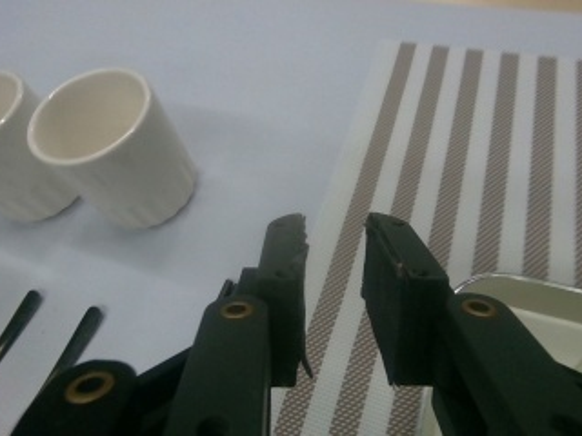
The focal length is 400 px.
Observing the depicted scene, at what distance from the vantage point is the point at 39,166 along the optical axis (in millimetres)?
221

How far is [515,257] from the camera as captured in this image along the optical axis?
0.626 feet

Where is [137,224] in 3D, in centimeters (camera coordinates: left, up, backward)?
(8.6, -0.4, -22.5)

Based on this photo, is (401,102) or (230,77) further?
(230,77)

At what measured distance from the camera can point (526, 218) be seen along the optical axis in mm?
200

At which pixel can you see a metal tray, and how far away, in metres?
[553, 297], 0.168 metres

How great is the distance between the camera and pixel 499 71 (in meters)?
0.252

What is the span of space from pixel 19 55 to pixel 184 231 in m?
0.267

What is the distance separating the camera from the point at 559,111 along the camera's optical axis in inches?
9.06

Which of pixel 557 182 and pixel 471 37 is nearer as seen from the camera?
pixel 557 182

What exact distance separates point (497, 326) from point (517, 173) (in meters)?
0.183

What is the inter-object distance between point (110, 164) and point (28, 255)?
4.12 inches

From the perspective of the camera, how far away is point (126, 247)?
0.229 m

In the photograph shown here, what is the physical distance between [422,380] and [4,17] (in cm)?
49.8

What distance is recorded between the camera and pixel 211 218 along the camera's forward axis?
230 millimetres

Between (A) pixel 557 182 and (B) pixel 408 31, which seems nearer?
(A) pixel 557 182

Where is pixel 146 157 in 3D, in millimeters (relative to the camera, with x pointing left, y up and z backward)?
(69, 29, -192)

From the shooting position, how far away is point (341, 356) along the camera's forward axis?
7.09 inches
